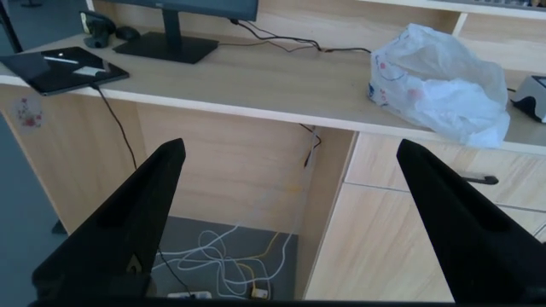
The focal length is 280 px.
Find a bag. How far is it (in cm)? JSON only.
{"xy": [439, 81], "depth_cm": 44.3}
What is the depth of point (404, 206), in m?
0.614
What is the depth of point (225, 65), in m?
0.674
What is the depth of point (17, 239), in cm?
124.2
